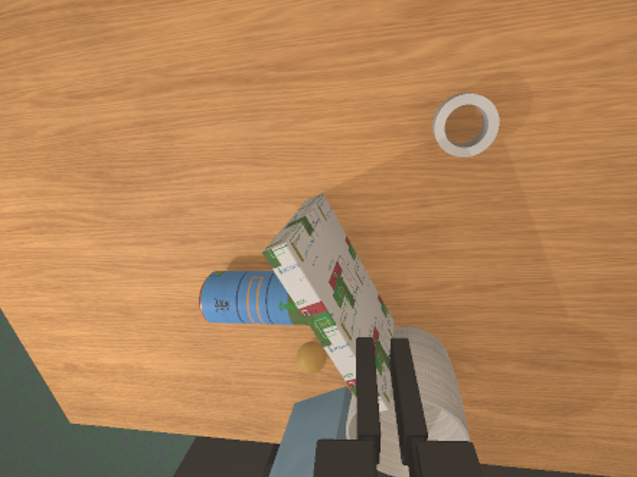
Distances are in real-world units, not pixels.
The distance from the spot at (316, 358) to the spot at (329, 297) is 15.1 centimetres.
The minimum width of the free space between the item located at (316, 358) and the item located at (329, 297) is 6.6 centimetres.
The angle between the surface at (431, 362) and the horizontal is 85 deg.
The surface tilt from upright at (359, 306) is 0 deg.
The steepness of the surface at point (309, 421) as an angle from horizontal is 90 deg.
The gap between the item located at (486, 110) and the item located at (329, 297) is 11.2 centimetres.
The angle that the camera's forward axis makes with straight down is 30 deg.
